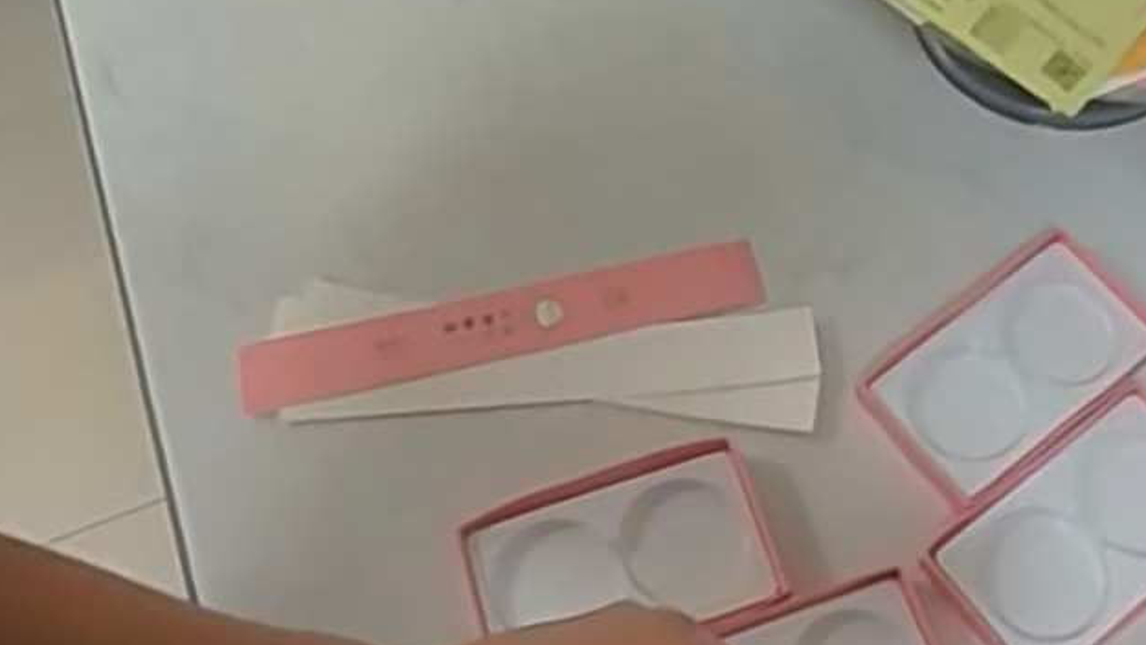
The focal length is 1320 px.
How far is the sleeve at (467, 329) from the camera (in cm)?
71.2
